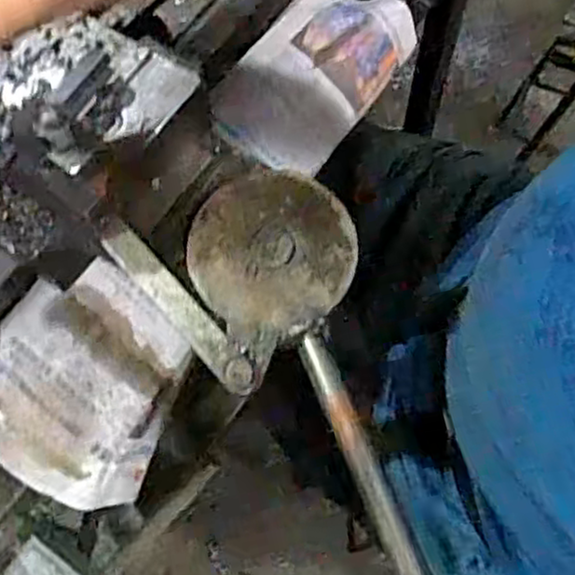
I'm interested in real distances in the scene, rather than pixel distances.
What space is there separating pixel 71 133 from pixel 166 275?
0.320 feet

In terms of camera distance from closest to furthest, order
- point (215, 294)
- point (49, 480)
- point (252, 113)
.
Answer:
point (215, 294), point (49, 480), point (252, 113)

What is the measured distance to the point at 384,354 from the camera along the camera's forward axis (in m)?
0.593

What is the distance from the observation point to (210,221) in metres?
0.429

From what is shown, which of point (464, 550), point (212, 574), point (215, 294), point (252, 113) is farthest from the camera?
point (212, 574)

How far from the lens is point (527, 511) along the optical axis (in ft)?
1.475

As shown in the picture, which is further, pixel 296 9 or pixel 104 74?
pixel 296 9

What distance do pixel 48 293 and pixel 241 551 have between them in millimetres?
804

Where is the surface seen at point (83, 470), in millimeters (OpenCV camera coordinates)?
(-166, 147, 587)

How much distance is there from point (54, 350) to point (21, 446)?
0.076 m

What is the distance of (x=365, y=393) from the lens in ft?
1.897

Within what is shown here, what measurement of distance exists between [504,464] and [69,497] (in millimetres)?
344

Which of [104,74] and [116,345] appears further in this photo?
[116,345]

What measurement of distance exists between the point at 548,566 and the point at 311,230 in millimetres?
241

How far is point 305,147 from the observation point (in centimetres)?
65.9

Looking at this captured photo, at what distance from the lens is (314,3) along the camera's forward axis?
2.211ft

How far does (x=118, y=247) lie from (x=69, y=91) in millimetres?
95

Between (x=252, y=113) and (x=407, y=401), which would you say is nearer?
(x=407, y=401)

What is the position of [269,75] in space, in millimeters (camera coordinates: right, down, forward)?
(-17, -195, 647)

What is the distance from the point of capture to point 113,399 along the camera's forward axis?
0.578 m

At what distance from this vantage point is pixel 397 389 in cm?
57.6

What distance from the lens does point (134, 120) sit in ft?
1.402

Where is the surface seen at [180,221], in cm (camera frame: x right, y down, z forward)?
(-6.8, -4.3, 45.3)
